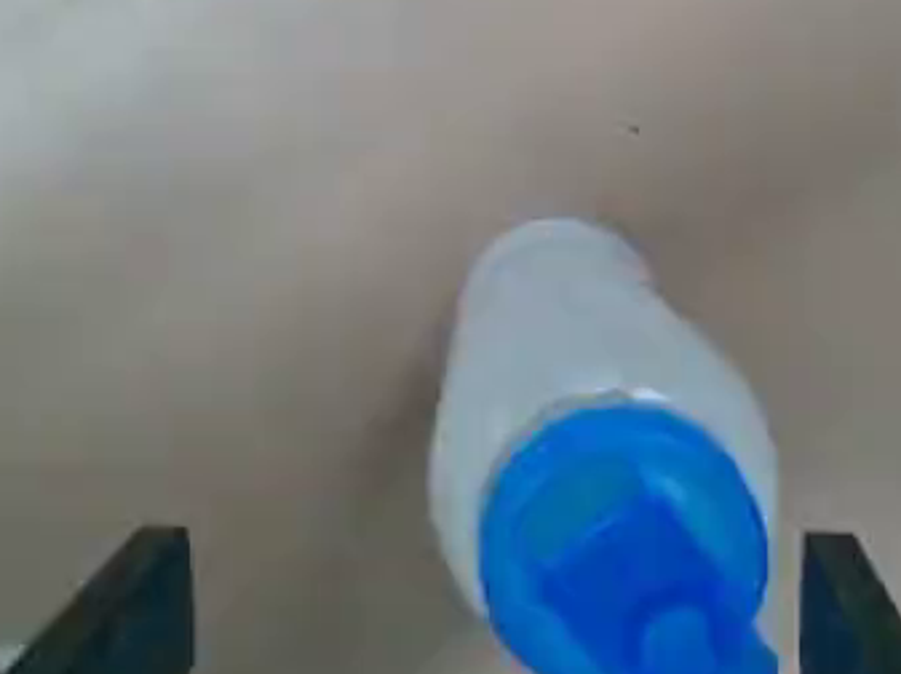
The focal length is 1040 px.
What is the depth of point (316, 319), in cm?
45.6
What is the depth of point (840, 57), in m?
0.453
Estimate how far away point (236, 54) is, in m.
0.443
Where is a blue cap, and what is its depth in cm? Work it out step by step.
Position in the image: (621, 522)
Endpoints: (481, 583), (769, 563)
Size in pixels = sqrt((769 - 481)^2 + (583 - 563)^2) = 289 px
Real size ≈ 6.4 cm
Distance = focal length * real size / size in pixels = 1040 * 6.4 / 289 = 23.0 cm
